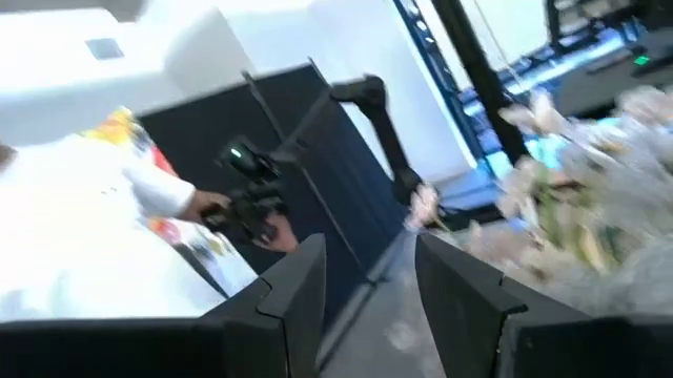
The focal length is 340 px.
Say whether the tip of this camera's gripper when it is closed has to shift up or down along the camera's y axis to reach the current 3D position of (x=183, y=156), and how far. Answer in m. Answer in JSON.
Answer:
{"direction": "up", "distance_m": 0.217}

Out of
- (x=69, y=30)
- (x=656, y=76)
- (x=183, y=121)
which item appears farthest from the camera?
(x=69, y=30)

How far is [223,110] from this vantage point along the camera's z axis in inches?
89.42

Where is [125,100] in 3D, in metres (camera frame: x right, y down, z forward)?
(-1.882, -0.788, 2.923)

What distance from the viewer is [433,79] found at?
3525 millimetres

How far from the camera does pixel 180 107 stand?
2.055m

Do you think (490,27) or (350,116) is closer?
(490,27)

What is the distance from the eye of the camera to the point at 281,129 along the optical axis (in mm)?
2602

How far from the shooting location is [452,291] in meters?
0.077

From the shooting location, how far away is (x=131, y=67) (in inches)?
119.84

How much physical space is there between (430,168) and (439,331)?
4044mm

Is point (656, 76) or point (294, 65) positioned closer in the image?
point (656, 76)

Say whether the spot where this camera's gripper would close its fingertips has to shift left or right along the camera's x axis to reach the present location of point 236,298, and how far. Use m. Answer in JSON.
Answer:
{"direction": "left", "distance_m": 0.031}

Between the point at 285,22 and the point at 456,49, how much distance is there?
3010 millimetres

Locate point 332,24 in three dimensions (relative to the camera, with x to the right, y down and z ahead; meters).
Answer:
(-0.113, -1.776, 3.620)

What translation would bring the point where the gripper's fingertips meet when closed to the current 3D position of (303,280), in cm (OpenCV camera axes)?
(-1.9, 0.1, -3.6)

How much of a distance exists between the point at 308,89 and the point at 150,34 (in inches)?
59.91

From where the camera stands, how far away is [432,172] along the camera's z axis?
13.136ft

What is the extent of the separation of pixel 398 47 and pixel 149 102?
96.48 inches

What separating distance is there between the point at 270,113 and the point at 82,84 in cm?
159.3

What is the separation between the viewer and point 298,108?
2.818 m

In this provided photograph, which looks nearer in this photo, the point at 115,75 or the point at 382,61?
the point at 115,75

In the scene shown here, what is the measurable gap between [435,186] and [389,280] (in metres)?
1.754

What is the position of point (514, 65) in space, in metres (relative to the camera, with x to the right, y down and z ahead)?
(1.463, -1.075, 2.896)

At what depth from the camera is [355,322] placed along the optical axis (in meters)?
2.336

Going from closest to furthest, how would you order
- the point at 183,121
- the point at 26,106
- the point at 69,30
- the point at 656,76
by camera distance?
the point at 656,76
the point at 183,121
the point at 26,106
the point at 69,30

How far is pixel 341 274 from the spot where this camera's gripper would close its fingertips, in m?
2.572
